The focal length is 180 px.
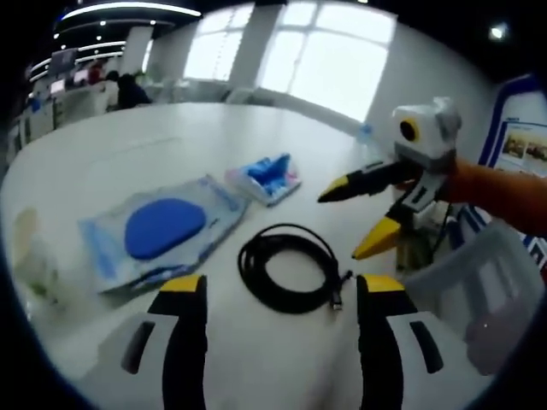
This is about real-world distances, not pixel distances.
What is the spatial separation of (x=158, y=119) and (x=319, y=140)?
0.728 metres

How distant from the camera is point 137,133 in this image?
381 millimetres

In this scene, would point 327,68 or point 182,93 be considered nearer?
point 327,68

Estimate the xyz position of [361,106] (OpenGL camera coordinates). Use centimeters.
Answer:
(99.4, 115.5, -185.1)

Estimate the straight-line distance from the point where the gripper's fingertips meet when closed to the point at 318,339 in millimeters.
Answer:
88

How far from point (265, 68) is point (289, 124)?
2.028 metres

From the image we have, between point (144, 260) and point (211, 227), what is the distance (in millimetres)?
92

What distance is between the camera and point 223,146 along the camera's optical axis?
1.440 feet

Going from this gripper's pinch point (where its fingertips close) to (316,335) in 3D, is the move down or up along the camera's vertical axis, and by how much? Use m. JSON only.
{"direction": "down", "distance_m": 0.077}

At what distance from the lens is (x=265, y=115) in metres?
1.067

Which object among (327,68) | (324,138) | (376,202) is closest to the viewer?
(376,202)

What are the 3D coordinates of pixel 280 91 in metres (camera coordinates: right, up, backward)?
(-0.001, 1.581, -2.304)

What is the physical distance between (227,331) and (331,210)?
26.8 centimetres

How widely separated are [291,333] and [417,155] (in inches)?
8.96

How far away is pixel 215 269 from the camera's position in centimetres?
16.8

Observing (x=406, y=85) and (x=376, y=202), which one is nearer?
(x=376, y=202)

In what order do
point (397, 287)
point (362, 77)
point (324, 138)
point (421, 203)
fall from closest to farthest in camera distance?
point (397, 287) → point (421, 203) → point (324, 138) → point (362, 77)

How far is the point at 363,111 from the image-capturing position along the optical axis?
1868 millimetres

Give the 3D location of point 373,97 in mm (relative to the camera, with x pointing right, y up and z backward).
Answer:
(1123, 1240, -1725)

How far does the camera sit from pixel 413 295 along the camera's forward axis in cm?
17.1

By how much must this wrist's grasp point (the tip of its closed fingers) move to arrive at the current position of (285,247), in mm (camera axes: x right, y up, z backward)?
(9, -8, -96)

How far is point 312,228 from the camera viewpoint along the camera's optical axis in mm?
270

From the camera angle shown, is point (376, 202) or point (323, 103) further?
point (323, 103)

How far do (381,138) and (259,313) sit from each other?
2.289m

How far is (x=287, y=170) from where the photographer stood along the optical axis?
382 millimetres

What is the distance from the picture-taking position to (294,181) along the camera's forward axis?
1.191 ft

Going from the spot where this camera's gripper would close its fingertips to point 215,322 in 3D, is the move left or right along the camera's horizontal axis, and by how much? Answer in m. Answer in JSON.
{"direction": "left", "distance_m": 0.053}
